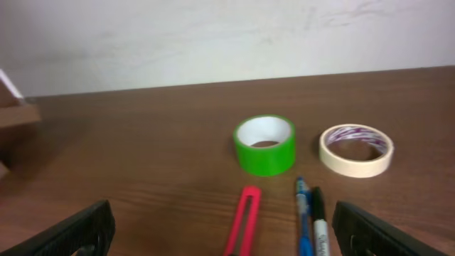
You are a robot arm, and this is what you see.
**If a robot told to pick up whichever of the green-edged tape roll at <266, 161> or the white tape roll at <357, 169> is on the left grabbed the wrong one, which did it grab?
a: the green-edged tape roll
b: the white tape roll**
b: the white tape roll

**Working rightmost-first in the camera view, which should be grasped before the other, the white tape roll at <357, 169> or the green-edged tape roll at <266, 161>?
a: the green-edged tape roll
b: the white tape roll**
b: the white tape roll

